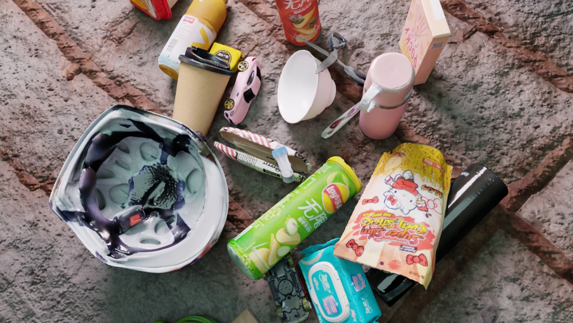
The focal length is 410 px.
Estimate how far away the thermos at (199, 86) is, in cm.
68.8
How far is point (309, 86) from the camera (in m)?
0.650
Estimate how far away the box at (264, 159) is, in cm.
67.4
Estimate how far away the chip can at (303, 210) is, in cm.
61.7
